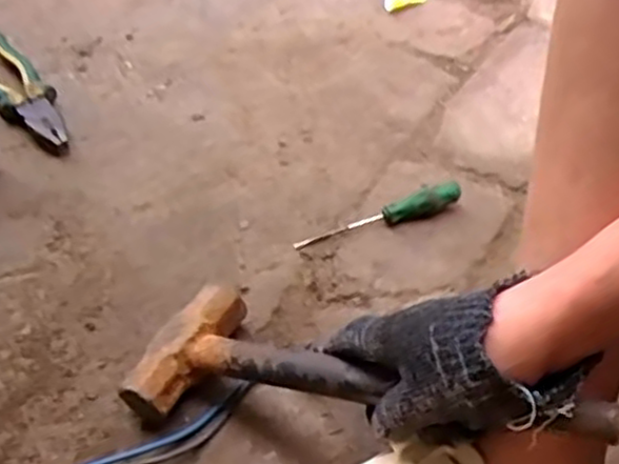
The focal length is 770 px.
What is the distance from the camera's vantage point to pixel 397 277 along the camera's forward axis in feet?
2.002

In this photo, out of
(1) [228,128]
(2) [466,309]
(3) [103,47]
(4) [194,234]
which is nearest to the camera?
(2) [466,309]

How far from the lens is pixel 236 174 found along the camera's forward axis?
0.690 meters

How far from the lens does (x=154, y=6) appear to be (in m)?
0.882

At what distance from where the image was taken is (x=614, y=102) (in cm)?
34.5

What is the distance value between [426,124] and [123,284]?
0.318 meters

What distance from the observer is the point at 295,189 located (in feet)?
2.219

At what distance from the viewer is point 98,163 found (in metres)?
0.701

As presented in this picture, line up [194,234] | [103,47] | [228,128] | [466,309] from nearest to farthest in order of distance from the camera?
[466,309] → [194,234] → [228,128] → [103,47]

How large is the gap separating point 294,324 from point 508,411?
26.7 centimetres

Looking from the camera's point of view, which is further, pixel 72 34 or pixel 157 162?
pixel 72 34

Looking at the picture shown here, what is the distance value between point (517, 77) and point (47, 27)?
49.0 centimetres

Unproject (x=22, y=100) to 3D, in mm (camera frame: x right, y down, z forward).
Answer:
(-260, -119, 729)

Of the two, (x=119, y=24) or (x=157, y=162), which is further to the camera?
(x=119, y=24)

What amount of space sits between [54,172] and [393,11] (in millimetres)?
403

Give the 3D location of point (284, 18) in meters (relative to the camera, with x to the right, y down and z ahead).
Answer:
(-0.026, -0.229, 0.849)

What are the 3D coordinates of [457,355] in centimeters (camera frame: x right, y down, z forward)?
(6.7, 5.6, 34.4)

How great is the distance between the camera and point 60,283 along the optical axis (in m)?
0.611

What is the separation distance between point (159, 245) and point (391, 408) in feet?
1.021

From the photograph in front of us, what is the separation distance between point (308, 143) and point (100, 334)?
0.258 m

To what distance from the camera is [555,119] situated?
37.1 cm

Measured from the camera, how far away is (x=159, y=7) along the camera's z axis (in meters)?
0.879

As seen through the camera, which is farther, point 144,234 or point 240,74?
point 240,74
